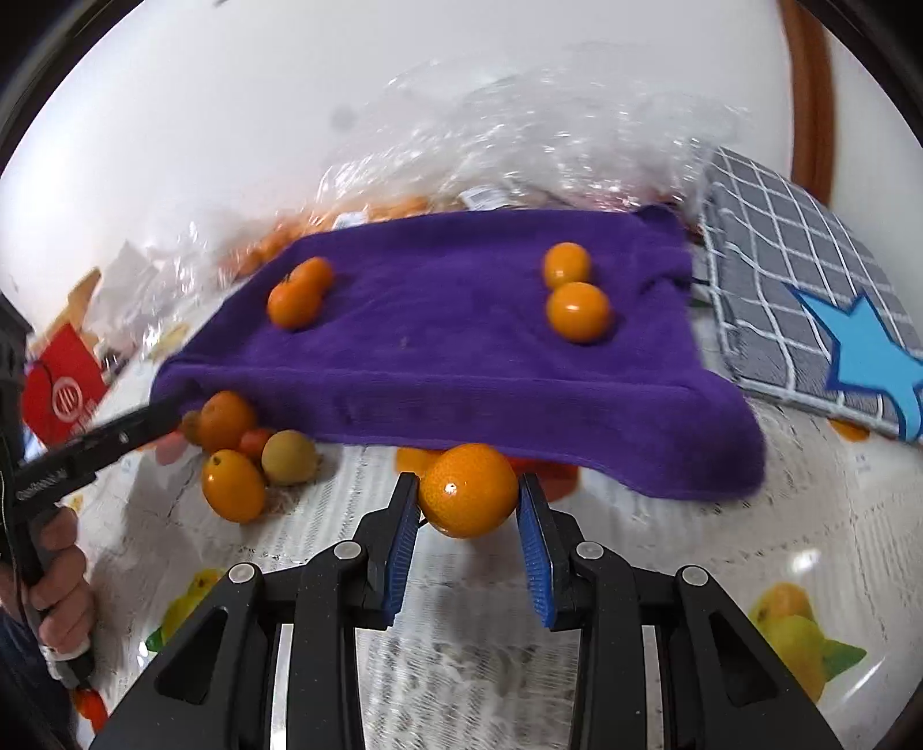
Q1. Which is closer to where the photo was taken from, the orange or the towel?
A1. The orange is closer to the camera.

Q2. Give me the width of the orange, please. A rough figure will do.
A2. 3 cm

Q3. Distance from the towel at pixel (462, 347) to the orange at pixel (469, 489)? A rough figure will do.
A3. Around 11 cm, point to point.

